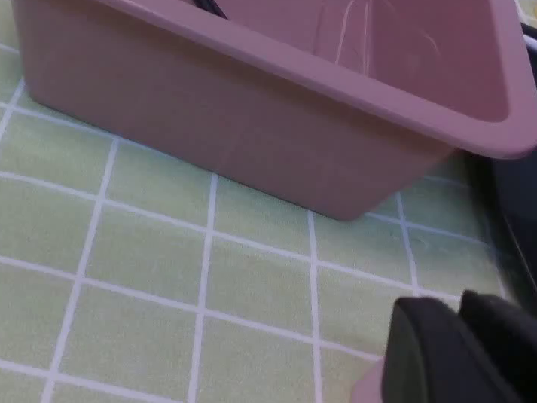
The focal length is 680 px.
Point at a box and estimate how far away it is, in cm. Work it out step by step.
Pixel: (228, 102)
Edge pixels: (22, 59), (529, 59)
Apparent span = 529 - 22 = 507 px
Actual span ≈ 21.0 cm
Depth = focal length × actual span / apparent span = 680 × 21.0 / 507 = 28.2 cm
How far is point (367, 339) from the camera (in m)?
0.275
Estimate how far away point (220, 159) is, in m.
0.297
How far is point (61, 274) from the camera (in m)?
0.249
